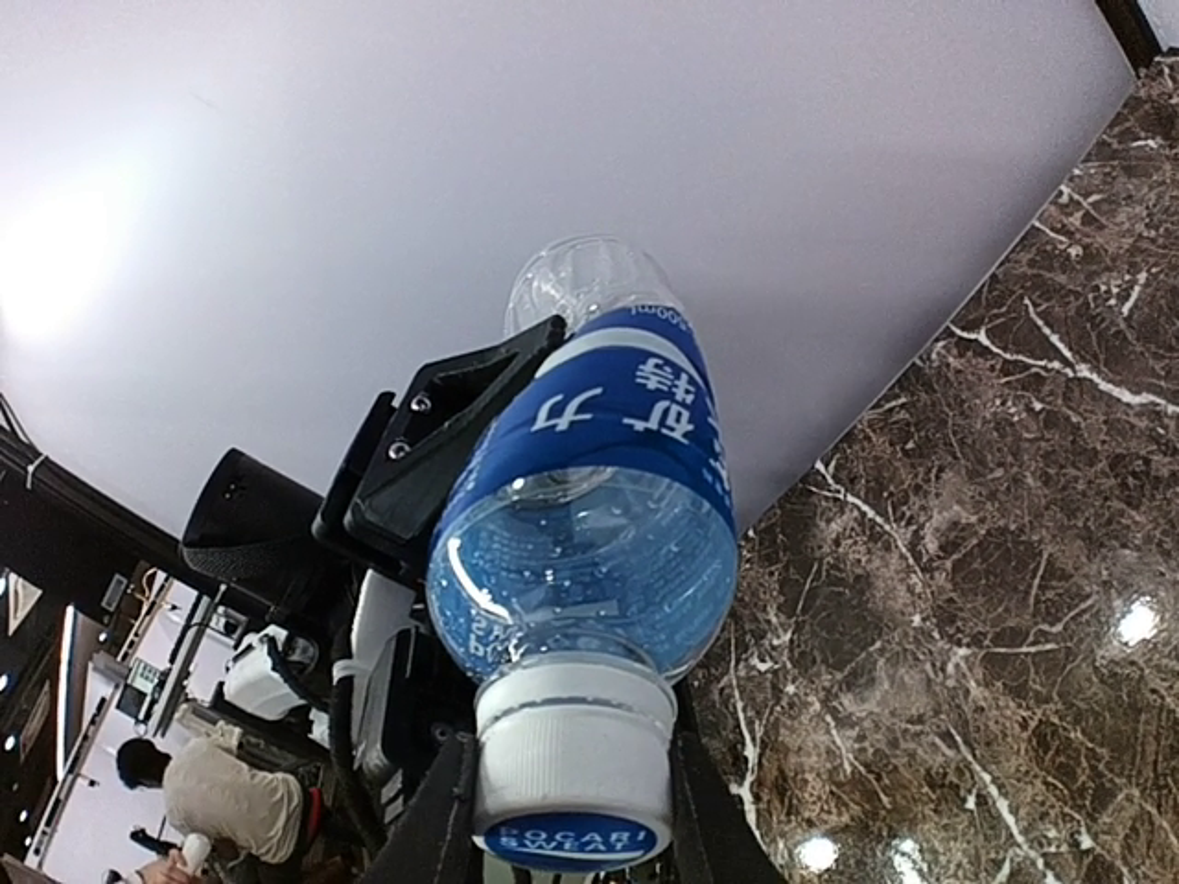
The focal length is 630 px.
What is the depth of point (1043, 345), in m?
0.348
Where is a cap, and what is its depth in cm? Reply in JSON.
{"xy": [575, 726], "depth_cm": 8.0}
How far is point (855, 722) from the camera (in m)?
0.344
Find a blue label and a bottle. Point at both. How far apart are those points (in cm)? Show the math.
Blue label: pixel (546, 842), depth ≈ 7.5 cm
Bottle: pixel (583, 579), depth ≈ 10.1 cm
Gap in the image plane ≈ 3.3 cm
Depth gap = 10.1 − 7.5 = 2.6 cm
Distance = √(gap in the image plane² + depth gap²) = √(3.3² + 2.6²) = 4.2 cm
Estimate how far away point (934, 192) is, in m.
0.433
